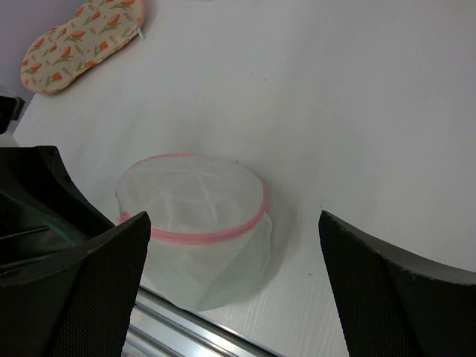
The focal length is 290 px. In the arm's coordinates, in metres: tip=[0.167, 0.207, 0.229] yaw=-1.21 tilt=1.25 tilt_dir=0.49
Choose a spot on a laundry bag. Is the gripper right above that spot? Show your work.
Laundry bag: at (219, 247)
Spot straight below the gripper: (300, 259)
Offset right in the picture ≈ -0.068 m
Offset up in the picture ≈ 0.006 m
Picture right, in the arm's axes = (cos(yaw), sin(yaw)) = (cos(-1.21), sin(-1.21)) = (0.353, -0.936)
Picture up, in the arm's axes = (-sin(yaw), cos(yaw)) = (0.936, 0.353)
Move = offset right × picture right + offset up × picture up = -0.068 × (0.353, -0.936) + 0.006 × (0.936, 0.353) = (-0.018, 0.066) m
Goal = tip + move = (0.167, 0.207) + (-0.018, 0.066) = (0.149, 0.273) m
Distance to move = √((-0.018)² + 0.066²) = 0.068 m
Lined up (within 0.02 m)? 0.068 ≥ 0.02, so no
